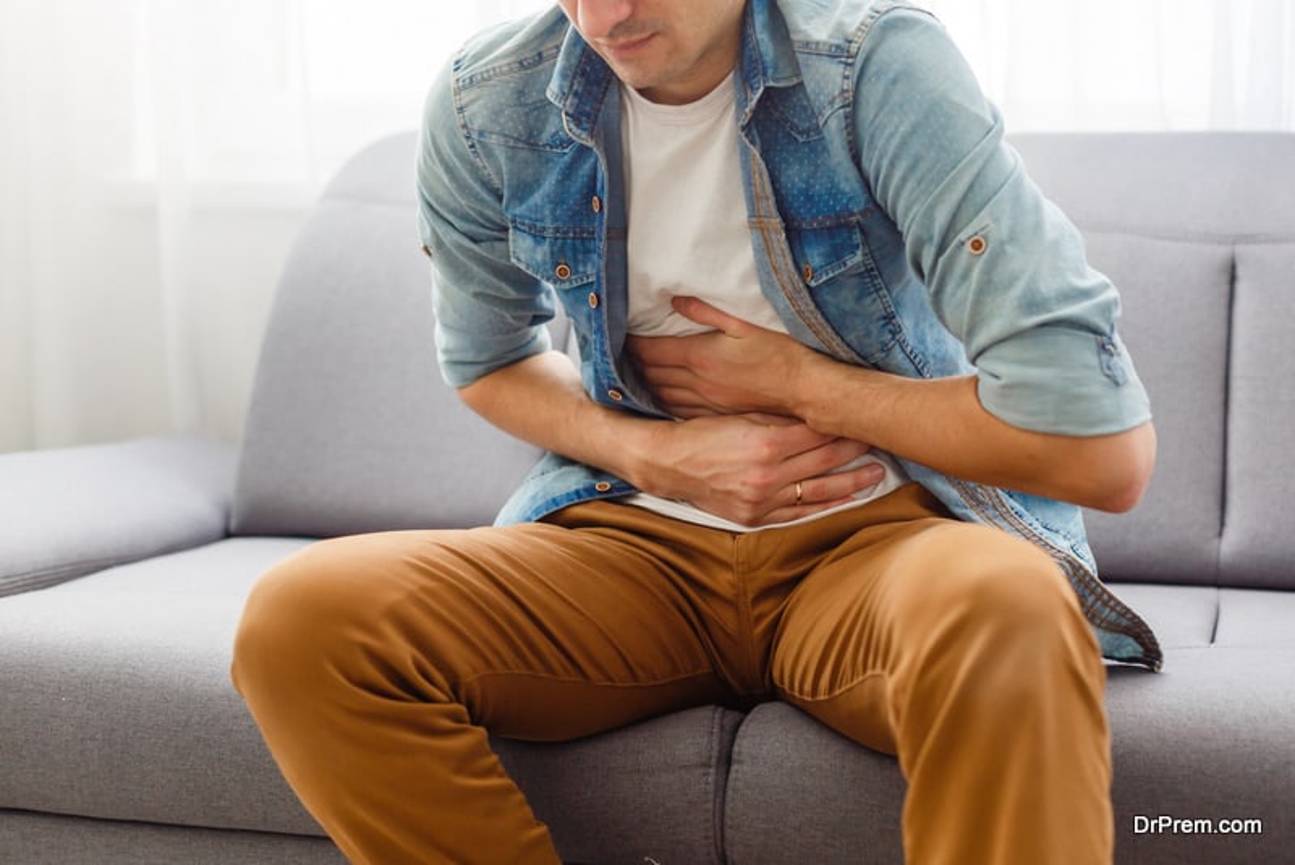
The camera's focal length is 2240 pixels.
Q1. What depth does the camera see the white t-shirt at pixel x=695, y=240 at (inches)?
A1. Approximately 84.7 inches

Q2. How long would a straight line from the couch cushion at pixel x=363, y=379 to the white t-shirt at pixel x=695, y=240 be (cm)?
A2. Approximately 84.8 centimeters

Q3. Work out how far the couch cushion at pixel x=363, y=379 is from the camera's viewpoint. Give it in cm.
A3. Approximately 288.4 centimeters

